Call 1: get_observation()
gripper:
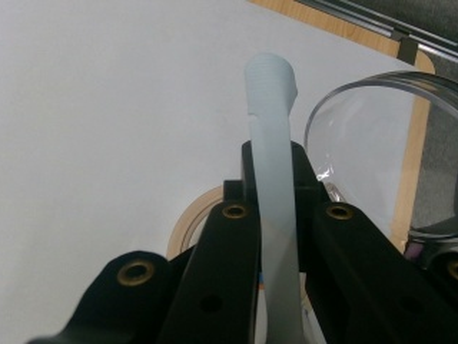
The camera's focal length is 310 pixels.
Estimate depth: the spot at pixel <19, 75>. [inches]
10.4 inches
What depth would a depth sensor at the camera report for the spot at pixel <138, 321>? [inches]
2.0 inches
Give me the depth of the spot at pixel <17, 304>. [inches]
8.8 inches
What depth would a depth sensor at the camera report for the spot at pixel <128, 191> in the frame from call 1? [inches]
9.8 inches
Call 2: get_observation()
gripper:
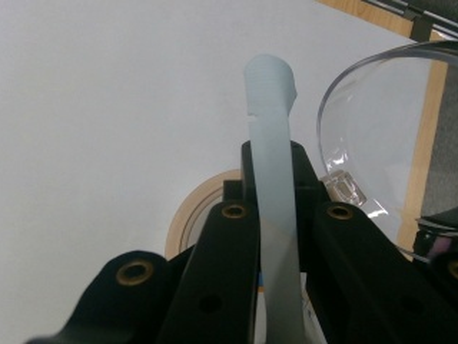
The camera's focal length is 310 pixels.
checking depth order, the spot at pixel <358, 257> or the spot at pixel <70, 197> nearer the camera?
the spot at pixel <358, 257>
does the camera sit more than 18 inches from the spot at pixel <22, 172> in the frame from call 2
nope
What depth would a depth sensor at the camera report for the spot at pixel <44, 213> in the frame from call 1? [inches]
9.5 inches
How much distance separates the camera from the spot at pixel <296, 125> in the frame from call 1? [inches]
10.9 inches
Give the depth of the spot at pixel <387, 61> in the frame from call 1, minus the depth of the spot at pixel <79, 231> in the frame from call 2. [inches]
3.0 inches
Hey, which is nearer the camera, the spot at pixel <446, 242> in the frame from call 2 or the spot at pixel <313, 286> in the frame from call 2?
the spot at pixel <313, 286> in the frame from call 2
